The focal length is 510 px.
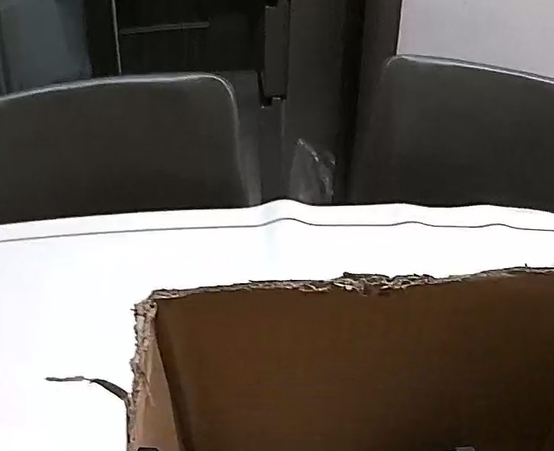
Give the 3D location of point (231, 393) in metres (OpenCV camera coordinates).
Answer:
(-0.020, 0.072, 0.213)

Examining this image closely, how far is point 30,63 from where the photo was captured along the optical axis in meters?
1.301

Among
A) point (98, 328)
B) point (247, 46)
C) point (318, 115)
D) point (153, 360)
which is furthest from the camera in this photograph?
point (247, 46)

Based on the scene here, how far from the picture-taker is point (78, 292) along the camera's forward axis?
16.39 inches

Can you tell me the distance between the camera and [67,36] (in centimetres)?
127.3

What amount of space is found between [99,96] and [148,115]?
0.066 metres

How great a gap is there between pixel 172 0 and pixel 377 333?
10.236ft

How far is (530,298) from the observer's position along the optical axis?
0.660ft

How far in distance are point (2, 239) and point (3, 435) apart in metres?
0.258

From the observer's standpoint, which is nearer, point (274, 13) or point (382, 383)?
point (382, 383)

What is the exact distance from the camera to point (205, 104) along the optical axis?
551 mm

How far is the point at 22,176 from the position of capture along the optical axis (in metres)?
0.556

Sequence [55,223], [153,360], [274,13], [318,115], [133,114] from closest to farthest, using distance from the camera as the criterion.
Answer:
[153,360] < [55,223] < [133,114] < [274,13] < [318,115]

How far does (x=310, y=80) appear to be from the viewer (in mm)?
1521

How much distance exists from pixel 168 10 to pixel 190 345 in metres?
3.122

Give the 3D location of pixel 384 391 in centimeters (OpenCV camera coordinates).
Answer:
(5.0, 7.6, 22.4)

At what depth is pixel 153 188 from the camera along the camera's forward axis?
0.566 metres

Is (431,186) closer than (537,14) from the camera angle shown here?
Yes

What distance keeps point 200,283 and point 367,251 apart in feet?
0.512

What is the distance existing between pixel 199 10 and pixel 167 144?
2.703 metres

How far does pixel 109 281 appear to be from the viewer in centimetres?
42.8

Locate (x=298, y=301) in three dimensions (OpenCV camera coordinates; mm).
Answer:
(8, 28, 189)

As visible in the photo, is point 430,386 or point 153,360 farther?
point 430,386
